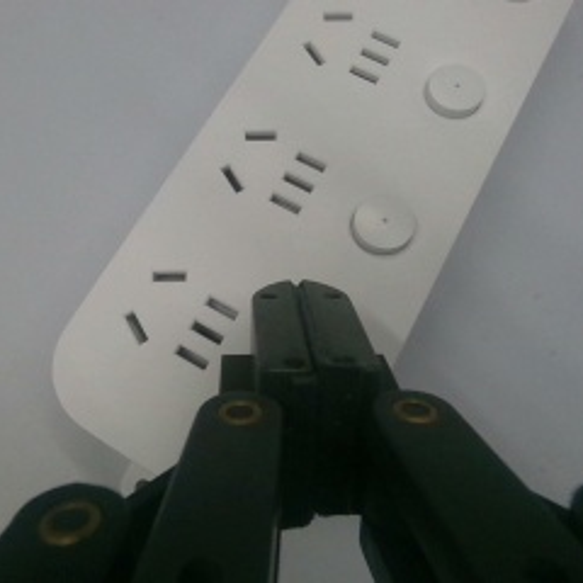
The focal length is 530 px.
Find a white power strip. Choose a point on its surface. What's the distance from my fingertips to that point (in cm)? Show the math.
Where the fingertips would meet: at (281, 322), depth ≈ 11.2 cm
White power strip: at (321, 188), depth ≈ 12.5 cm
Ahead = object depth - fingertip depth = 12.5 - 11.2 = 1.3 cm
Right of the fingertips ≈ 1.1 cm
Down from the fingertips ≈ -3.1 cm
Straight-line distance = √(ahead² + right² + down²) = √(1.3² + 1.1² + (-3.1)²) = 3.5 cm
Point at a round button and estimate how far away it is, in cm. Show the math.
Pixel: (457, 91)
Edges: (426, 92), (484, 92)
Size in pixels = 484 - 426 = 58 px
Physical size ≈ 1.4 cm
Depth = focal length · physical size / size in pixels = 530 · 1.4 / 58 = 12.8 cm
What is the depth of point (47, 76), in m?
0.17
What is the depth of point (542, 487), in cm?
13.4
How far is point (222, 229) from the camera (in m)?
0.12
